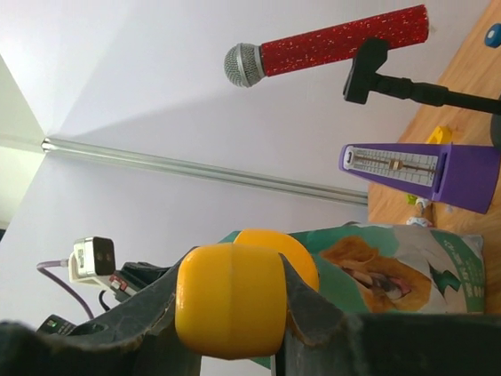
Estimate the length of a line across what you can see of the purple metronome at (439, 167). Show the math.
True size ≈ 19.6 cm
Opposite edges: (351, 145), (496, 182)
Apparent size = √((496 - 351)² + (182 - 145)²) = 150 px
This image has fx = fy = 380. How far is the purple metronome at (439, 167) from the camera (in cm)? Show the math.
Depth = focal length · true size / apparent size = 380 · 19.6 / 150 = 49.7 cm
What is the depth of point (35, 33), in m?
0.796
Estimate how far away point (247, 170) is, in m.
1.097
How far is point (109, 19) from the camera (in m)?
0.738
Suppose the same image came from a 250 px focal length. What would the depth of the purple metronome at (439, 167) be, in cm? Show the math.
Depth = focal length · true size / apparent size = 250 · 19.6 / 150 = 32.7 cm
